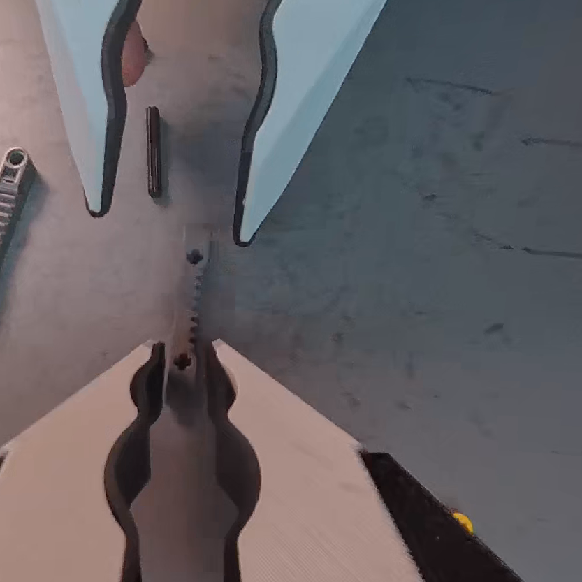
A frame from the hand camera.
[request] Determine the additional camera distance of pixel (511, 133) over pixel (317, 492). Report lengths in meters.
[reply] 0.119 metres
[request] Distance of pixel (351, 365) from the lens? Report lengths in meters.
[reply] 0.167 metres
[request] Need depth of pixel (257, 77) from the camera. Report lengths in meters.
[reply] 0.206 metres
[request] Tell me the distance from the camera to pixel (63, 151). Report lengths in meters.
[reply] 0.188 metres
